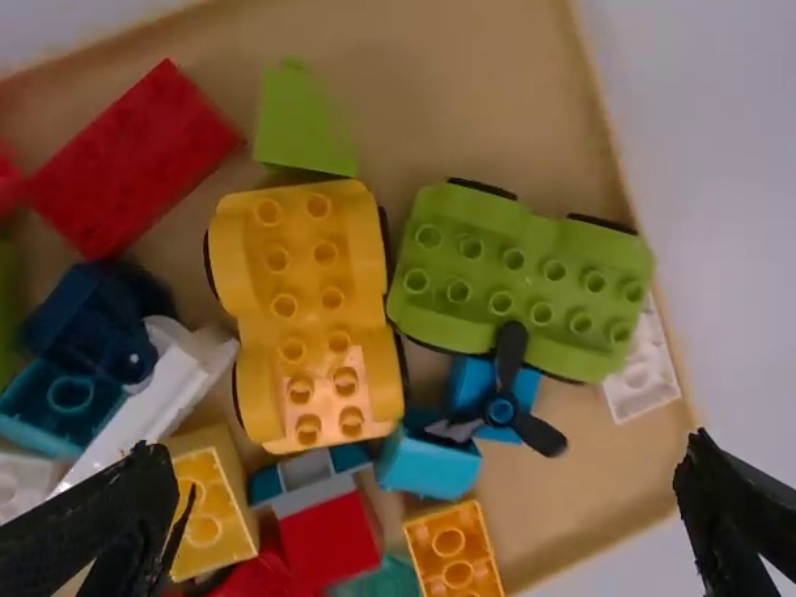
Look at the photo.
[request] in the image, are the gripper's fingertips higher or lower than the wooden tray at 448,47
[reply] lower
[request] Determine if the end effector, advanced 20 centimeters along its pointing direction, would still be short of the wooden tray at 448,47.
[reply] no
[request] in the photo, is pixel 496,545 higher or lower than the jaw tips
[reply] lower
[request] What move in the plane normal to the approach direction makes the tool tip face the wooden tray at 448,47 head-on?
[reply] right by 1.0 centimeters; up by 6.9 centimeters
